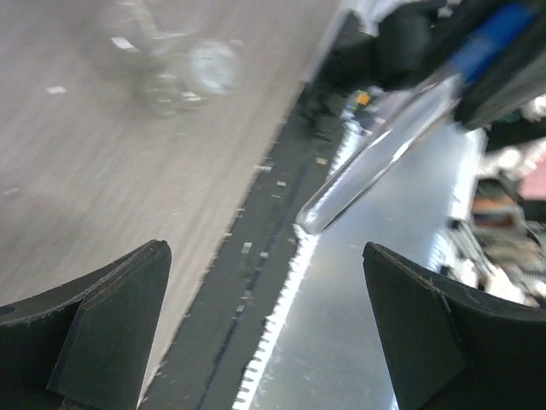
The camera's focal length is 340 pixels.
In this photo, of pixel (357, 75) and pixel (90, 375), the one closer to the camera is pixel (90, 375).
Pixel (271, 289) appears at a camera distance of 39.3 centimeters.
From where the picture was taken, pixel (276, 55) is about 39.5 centimeters away.
